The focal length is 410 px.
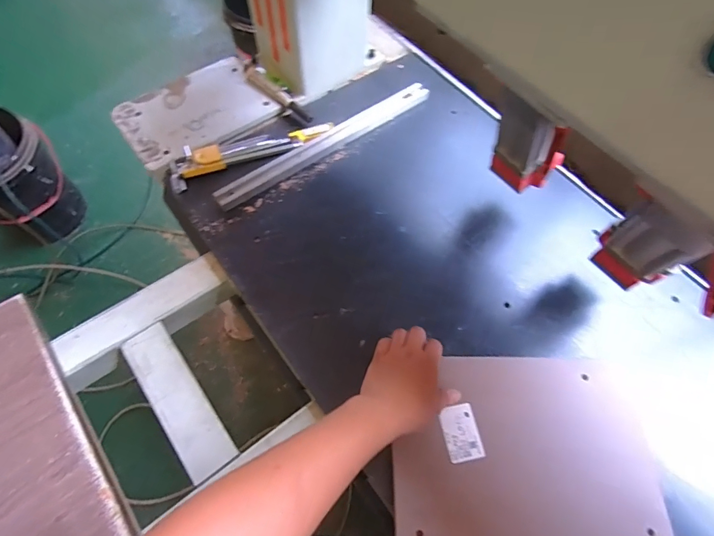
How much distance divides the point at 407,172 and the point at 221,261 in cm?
32.5

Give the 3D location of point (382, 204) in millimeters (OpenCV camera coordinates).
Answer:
(41, -100, 636)

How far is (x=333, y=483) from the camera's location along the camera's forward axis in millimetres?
339

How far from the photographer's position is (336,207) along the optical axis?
63.7 cm

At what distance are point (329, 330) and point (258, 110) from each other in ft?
1.39

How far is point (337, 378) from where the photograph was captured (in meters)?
0.52

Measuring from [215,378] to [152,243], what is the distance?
580 millimetres

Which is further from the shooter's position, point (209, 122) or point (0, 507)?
point (209, 122)

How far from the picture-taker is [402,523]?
44.1 cm

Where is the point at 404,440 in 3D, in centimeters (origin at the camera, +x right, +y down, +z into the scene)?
(5.6, 20.3, 47.7)

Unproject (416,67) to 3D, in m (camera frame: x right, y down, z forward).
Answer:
(0.116, -0.392, 0.792)

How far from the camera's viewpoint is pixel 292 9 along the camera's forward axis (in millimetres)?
598

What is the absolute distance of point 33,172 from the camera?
128.5 cm

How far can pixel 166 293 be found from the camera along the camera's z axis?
596mm

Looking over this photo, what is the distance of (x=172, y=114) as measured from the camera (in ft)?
2.33

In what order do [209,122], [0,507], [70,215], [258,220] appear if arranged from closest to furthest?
[0,507] < [258,220] < [209,122] < [70,215]

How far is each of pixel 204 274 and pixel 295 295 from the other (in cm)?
14.8

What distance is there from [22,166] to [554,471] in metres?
1.57

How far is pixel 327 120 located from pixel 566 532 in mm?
672

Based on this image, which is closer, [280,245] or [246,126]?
[280,245]

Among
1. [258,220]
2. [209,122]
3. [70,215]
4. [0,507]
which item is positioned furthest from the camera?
[70,215]

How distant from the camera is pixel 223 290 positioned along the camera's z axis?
623mm

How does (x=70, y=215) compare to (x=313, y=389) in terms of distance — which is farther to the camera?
(x=70, y=215)
